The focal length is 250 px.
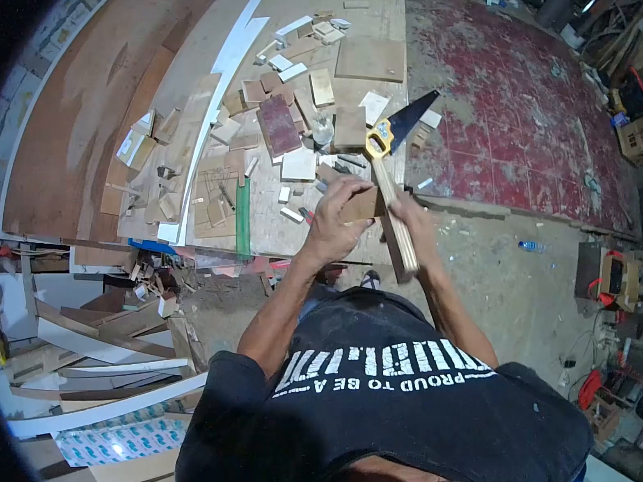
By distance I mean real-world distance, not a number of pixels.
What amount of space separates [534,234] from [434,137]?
3.219 feet

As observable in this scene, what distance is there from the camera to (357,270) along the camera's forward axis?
4.747 ft

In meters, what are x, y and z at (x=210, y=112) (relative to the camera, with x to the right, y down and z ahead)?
(-0.425, -0.474, 0.787)

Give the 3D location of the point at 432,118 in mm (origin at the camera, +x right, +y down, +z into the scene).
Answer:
(656, -772, 1319)

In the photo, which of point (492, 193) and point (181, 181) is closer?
point (181, 181)

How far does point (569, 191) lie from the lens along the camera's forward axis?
1.174 m

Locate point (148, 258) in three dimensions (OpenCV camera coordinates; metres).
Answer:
(-1.170, 0.104, 1.398)

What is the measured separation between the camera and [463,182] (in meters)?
1.269

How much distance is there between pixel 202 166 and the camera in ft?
2.643

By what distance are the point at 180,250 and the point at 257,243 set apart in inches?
14.38

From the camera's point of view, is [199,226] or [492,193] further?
[492,193]

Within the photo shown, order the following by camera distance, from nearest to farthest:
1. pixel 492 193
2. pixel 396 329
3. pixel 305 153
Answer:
pixel 396 329
pixel 305 153
pixel 492 193

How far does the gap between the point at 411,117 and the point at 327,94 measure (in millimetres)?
296

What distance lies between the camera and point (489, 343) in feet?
1.071

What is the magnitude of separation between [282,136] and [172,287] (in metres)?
1.371

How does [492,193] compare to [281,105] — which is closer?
[281,105]

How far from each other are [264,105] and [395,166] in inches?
19.18

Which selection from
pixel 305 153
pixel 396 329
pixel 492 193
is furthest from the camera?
pixel 492 193

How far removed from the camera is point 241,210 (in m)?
0.769

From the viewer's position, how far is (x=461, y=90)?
51.14 inches

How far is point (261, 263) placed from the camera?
94.9cm

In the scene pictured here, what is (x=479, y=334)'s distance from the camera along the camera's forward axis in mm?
330

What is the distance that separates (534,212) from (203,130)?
1909 millimetres
